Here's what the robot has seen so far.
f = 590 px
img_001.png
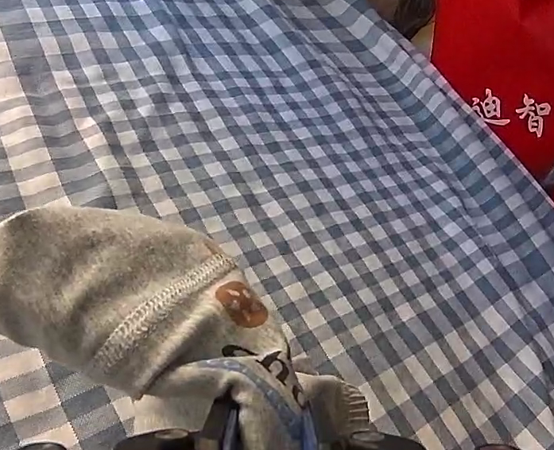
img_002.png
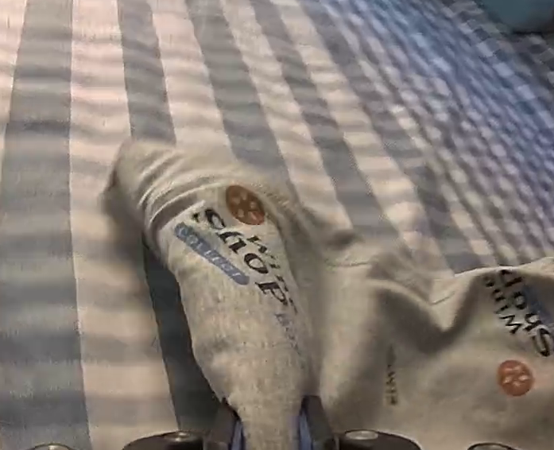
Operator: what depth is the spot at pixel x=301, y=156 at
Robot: 35.9 centimeters.
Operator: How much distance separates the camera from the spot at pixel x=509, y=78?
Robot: 69.1 centimeters.
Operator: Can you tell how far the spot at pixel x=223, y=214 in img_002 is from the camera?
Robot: 19.1 centimeters.
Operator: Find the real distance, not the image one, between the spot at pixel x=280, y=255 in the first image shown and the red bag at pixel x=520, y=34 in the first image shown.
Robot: 38.2 centimeters.
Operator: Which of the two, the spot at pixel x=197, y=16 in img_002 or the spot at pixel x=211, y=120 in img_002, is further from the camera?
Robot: The spot at pixel x=197, y=16 in img_002.
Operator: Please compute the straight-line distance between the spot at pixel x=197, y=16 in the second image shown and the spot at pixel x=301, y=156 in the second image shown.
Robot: 16.3 centimeters.
